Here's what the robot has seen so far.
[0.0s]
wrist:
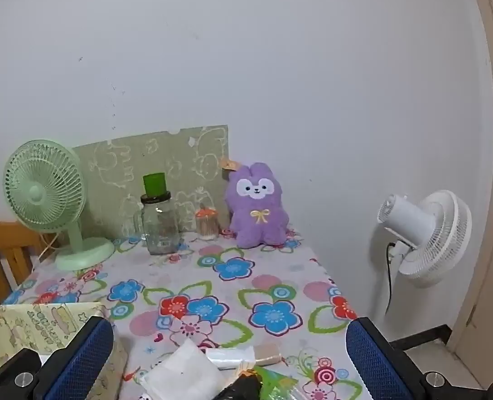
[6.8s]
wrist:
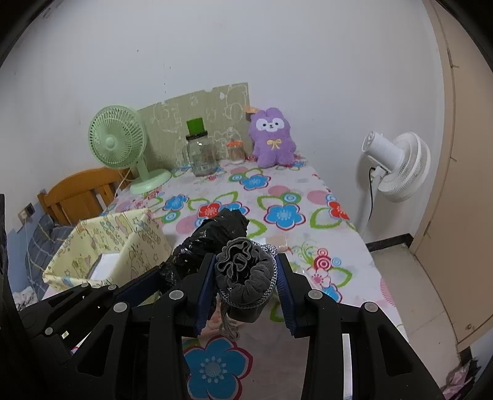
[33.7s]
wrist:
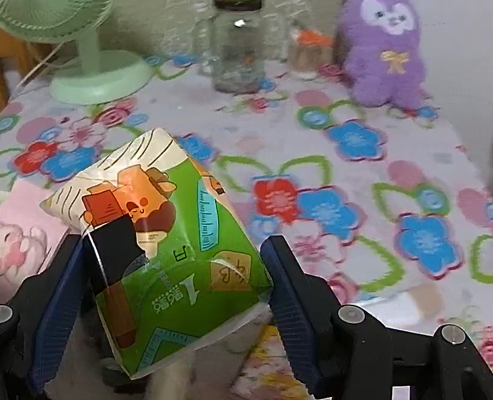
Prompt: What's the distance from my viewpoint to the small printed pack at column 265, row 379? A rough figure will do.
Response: About 22 cm

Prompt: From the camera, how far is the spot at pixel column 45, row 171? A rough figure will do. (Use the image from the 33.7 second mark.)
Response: About 38 cm

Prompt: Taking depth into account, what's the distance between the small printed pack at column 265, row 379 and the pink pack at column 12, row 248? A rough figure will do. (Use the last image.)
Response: About 17 cm

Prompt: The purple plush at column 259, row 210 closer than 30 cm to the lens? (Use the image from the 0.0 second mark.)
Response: No

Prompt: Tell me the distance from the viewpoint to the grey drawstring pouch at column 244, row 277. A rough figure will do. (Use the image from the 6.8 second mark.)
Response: About 10 cm

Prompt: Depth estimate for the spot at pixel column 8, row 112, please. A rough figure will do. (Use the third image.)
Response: About 46 cm

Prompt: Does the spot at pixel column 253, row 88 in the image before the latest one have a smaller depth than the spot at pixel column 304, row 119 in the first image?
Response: Yes

